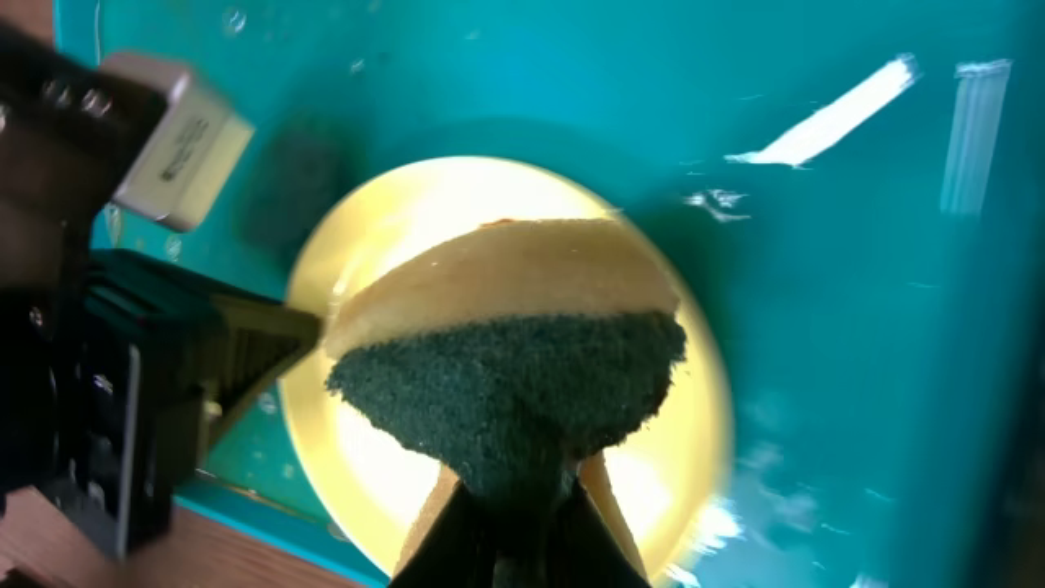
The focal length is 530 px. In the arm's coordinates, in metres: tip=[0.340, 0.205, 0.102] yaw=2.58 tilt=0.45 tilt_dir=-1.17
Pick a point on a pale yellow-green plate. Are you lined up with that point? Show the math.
Pale yellow-green plate: at (436, 196)
Going straight down, the gripper lands at: (628, 339)
Offset right in the image ~ -0.076 m
Offset up in the image ~ 0.051 m
Image right, in the arm's axes = (cos(yaw), sin(yaw)) = (cos(2.58), sin(2.58)) = (-0.846, 0.533)
Image up, in the arm's axes = (-sin(yaw), cos(yaw)) = (-0.533, -0.846)
Move = offset right * image right + offset up * image up = -0.076 * (-0.846, 0.533) + 0.051 * (-0.533, -0.846) = (0.037, -0.084) m
New position = tip + move = (0.340, 0.205) + (0.037, -0.084) = (0.377, 0.121) m
Length of the move = sqrt(0.037**2 + (-0.084)**2) = 0.092 m
Lined up (within 0.02 m)? 0.092 >= 0.02, so no
